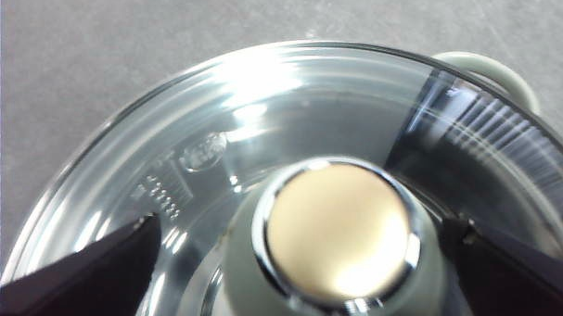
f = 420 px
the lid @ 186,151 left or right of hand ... Left.
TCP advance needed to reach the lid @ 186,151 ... 73 mm.
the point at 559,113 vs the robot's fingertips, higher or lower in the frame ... Higher.
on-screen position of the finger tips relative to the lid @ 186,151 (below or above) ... Below.
